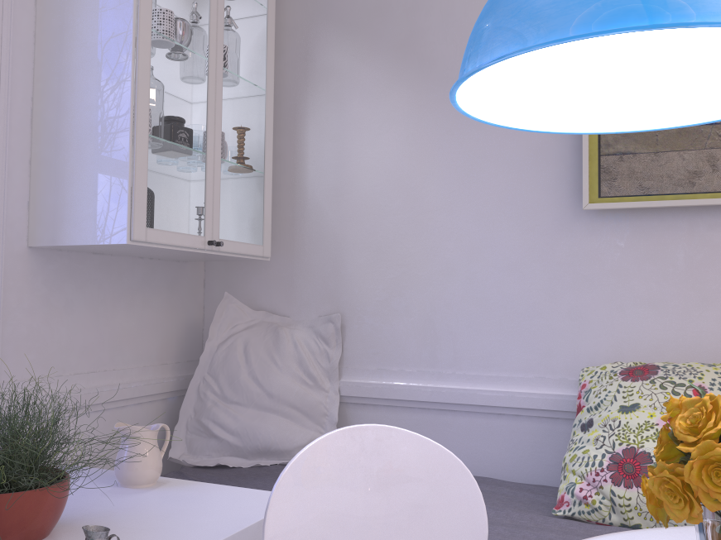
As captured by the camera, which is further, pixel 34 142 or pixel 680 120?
pixel 34 142

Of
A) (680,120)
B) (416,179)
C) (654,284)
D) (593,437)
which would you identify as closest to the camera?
(680,120)

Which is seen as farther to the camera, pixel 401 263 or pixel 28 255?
pixel 401 263

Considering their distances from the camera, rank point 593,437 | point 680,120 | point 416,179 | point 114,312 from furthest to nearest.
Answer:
point 416,179 → point 114,312 → point 593,437 → point 680,120

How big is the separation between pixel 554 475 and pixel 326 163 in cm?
143

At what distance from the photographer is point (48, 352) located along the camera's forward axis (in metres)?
2.30

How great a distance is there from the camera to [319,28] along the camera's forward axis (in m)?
2.94

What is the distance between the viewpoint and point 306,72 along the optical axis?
9.69 feet

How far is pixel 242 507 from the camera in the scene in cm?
162

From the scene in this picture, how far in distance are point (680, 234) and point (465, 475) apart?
1388 mm

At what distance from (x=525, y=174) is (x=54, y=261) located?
1.61 meters

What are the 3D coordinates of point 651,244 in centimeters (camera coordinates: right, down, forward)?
(96, -8, 243)

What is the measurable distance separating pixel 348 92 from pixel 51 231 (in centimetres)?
126

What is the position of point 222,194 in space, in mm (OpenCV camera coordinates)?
(-477, -260, 2518)

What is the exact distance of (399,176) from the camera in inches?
110

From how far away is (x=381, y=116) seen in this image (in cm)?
282

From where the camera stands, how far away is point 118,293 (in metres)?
2.61

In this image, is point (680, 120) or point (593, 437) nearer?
point (680, 120)

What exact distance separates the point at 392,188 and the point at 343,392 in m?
0.80

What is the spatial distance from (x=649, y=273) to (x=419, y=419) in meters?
0.95

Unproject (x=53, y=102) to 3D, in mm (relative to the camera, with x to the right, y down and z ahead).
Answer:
(-937, -513, 2215)

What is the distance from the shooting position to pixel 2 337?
7.03 feet

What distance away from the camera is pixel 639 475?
1.96 m
